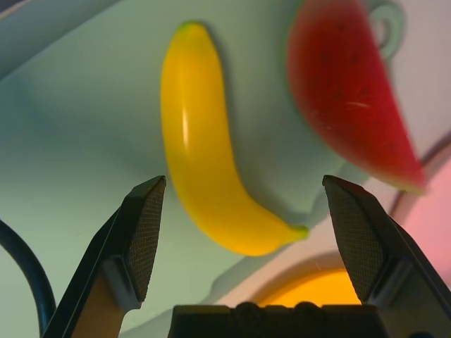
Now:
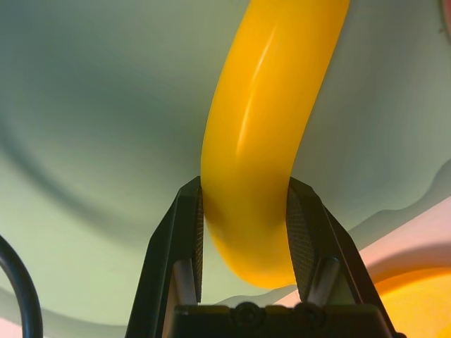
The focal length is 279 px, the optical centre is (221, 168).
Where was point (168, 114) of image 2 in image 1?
[106, 171]
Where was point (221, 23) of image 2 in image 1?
[144, 107]
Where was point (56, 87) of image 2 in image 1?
[12, 155]
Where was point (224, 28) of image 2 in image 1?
[146, 111]
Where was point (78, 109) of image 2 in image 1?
[31, 170]
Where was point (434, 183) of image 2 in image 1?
[313, 208]
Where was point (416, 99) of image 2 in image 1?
[290, 152]
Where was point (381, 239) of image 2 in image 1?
[282, 252]
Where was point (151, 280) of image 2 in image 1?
on the gripper
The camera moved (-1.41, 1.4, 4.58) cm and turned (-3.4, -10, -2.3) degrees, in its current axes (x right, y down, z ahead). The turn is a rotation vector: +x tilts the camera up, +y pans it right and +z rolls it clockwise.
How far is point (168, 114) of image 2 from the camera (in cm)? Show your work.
In image 1: (106, 171)
Lens distortion: small
Corrected for the turn = (106, 171) rotated by (3.4, 10, 2.3) degrees = (160, 151)
Shift in y = 151 − 114 = 37 px
Pixels from centre = 151 − 168 = -17 px
Depth = (focal length × move down − pixels from centre × move ahead) ÷ shift = (279 × 1.4 − (-17) × 4.58) ÷ 37 = (390.6 − (-77.86)) ÷ 37 = 468.46 ÷ 37 = 12.7 cm
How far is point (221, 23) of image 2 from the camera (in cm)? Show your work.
In image 1: (144, 107)
Lens distortion: small
Corrected for the turn = (144, 107) rotated by (3.4, 10, 2.3) degrees = (197, 90)
Shift in y = 90 − 23 = 67 px
Pixels from centre = 90 − 168 = -78 px
Depth = (focal length × move down − pixels from centre × move ahead) ÷ shift = (279 × 1.4 − (-78) × 4.58) ÷ 67 = (390.6 − (-357.24)) ÷ 67 = 747.84 ÷ 67 = 11.2 cm
